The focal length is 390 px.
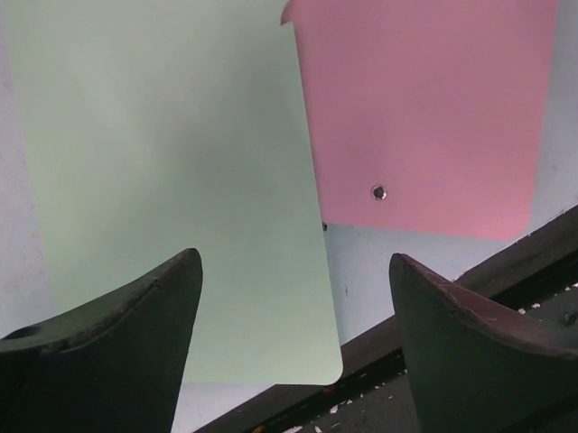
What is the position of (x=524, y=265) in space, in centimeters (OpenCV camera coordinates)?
(12.3, 2.6, 19.9)

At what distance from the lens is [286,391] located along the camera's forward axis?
245mm

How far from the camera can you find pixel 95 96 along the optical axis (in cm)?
26.2

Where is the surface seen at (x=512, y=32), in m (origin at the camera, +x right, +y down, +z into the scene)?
(0.107, -0.088, 0.183)

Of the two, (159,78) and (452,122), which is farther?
(159,78)

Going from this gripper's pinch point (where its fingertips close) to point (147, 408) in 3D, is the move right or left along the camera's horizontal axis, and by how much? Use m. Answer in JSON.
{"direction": "left", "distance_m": 0.038}

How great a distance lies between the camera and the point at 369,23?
202 millimetres

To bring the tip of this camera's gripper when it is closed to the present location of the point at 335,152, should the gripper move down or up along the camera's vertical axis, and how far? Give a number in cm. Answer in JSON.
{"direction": "up", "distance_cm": 5.3}

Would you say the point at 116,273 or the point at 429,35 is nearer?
the point at 429,35

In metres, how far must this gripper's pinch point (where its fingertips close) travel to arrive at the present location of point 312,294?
0.080

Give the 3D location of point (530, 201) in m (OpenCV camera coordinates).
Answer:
(0.117, -0.007, 0.184)

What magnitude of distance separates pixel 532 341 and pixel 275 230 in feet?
0.554

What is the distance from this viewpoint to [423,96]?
0.196 metres

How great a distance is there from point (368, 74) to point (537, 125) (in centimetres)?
8.6

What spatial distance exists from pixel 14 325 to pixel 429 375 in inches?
13.10

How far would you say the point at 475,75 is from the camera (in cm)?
18.8

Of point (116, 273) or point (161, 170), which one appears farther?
point (116, 273)

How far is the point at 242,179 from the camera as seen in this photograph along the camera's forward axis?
0.231 m

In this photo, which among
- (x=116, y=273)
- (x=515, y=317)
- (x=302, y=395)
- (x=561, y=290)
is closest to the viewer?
(x=515, y=317)

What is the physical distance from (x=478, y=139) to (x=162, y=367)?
173 millimetres

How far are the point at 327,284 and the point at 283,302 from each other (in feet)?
0.098

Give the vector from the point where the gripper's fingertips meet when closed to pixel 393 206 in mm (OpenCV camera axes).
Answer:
(54, -24, 55)

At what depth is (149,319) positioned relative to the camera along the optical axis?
0.332 ft

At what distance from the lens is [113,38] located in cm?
25.3

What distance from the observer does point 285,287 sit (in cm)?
22.9

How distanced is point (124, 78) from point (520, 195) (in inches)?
9.56

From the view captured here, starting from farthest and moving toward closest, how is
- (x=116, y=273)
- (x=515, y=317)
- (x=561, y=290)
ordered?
(x=116, y=273)
(x=561, y=290)
(x=515, y=317)
